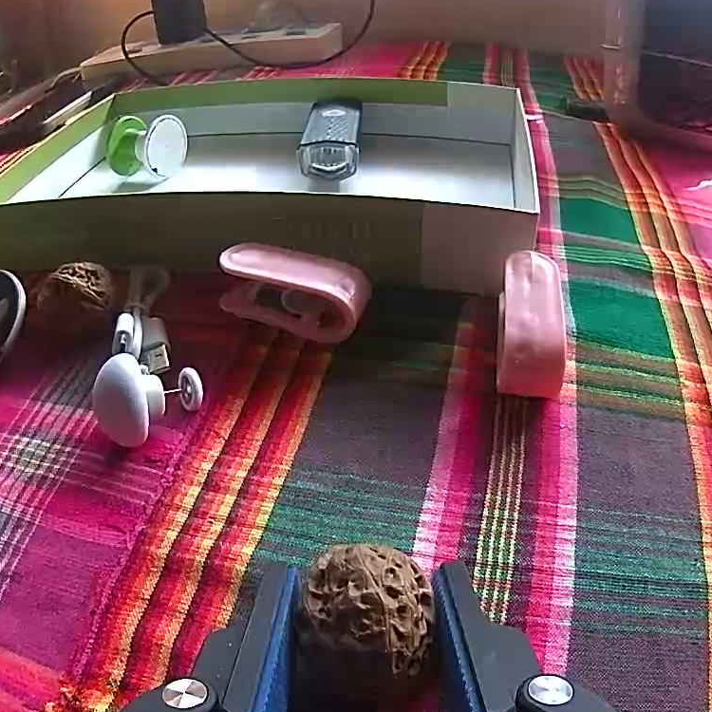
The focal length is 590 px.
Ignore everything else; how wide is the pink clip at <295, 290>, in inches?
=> 1.0 in.
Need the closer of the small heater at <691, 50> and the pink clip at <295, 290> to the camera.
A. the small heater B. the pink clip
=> B.
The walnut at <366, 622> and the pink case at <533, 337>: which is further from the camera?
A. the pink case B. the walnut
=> A.
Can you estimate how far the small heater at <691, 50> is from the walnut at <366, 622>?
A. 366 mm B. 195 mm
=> A.
